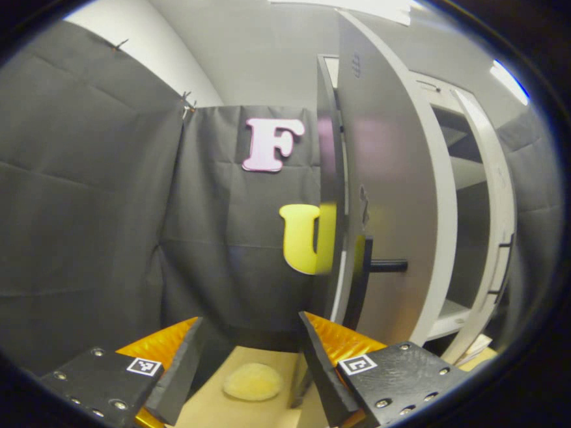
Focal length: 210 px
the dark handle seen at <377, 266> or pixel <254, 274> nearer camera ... the dark handle seen at <377, 266>
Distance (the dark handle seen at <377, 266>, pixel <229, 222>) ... 78 centimetres
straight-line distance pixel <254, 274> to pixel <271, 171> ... 51 centimetres
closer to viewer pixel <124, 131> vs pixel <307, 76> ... pixel <124, 131>
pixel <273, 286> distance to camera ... 81 centimetres
